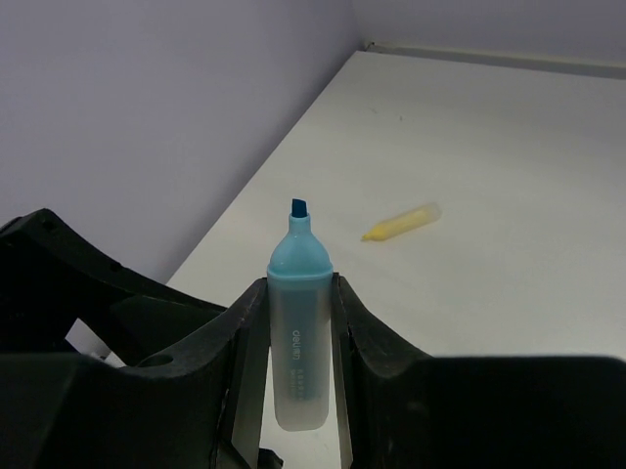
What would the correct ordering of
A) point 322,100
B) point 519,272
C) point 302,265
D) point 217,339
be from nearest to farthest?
point 217,339 → point 302,265 → point 519,272 → point 322,100

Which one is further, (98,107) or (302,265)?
(98,107)

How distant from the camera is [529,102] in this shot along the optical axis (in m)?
0.521

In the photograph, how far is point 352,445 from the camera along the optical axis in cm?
6.7

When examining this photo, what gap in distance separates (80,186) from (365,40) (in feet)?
1.890

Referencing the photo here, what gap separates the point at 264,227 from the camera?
57.8 cm

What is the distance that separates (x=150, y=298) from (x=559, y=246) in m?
0.408

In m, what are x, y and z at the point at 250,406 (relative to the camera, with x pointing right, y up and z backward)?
(-0.016, -0.043, -0.096)

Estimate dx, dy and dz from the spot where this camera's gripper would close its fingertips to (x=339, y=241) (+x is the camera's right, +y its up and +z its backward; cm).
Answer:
(3.8, 1.3, -36.5)

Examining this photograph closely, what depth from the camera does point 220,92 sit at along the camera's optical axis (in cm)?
57.7

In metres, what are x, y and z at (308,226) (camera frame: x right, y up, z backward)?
(-0.002, 0.004, -0.137)

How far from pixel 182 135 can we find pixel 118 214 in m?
0.143

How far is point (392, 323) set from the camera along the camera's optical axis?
43.0 centimetres

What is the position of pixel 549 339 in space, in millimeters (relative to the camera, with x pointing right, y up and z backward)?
(224, -98, -366)

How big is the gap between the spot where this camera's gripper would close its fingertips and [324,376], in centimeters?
4.2

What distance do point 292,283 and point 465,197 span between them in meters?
0.400

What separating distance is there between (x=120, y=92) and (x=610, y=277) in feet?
1.917

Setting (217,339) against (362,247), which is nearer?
(217,339)

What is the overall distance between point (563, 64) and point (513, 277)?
1.155 feet

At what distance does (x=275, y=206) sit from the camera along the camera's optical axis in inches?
23.30

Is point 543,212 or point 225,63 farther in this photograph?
point 225,63

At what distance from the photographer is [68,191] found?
0.476 metres

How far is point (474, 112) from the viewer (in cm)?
54.6

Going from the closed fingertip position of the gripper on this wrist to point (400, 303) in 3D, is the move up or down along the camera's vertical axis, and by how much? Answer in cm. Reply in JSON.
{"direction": "down", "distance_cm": 5.6}

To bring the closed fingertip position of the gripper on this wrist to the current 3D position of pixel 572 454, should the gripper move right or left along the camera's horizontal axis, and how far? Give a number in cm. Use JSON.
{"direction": "right", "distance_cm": 2.5}

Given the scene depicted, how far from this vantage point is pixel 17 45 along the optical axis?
390mm

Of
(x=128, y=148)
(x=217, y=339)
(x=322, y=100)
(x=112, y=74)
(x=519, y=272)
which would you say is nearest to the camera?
(x=217, y=339)
